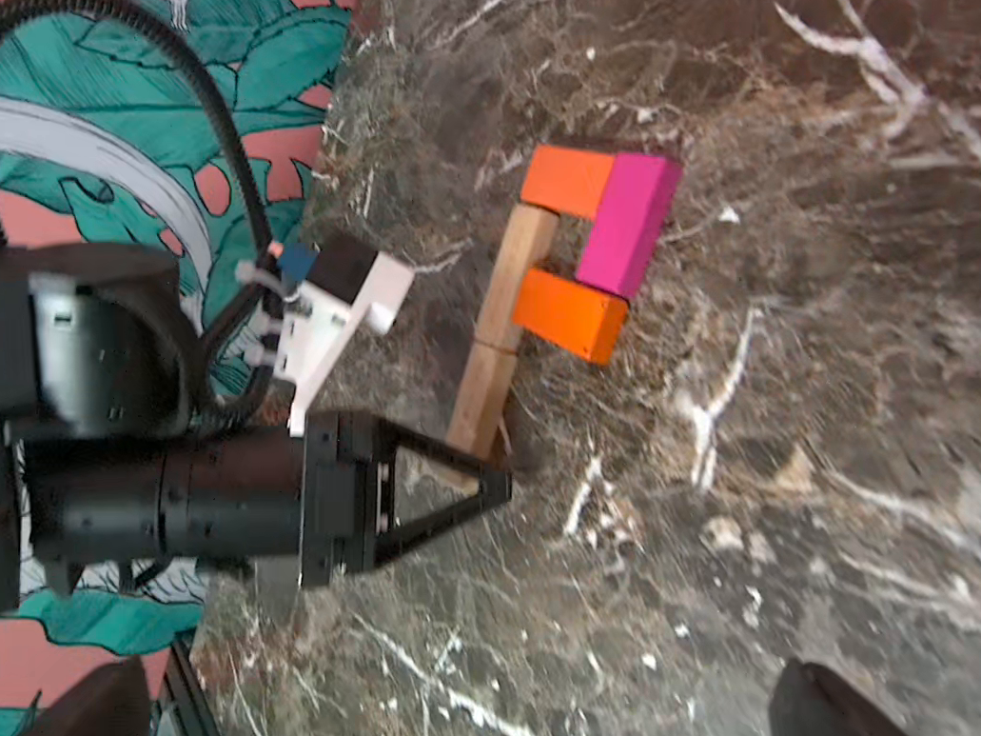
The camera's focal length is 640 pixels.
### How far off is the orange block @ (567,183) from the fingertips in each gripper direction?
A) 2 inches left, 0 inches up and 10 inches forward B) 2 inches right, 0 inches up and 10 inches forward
B)

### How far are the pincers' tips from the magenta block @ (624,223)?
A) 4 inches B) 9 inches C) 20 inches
B)

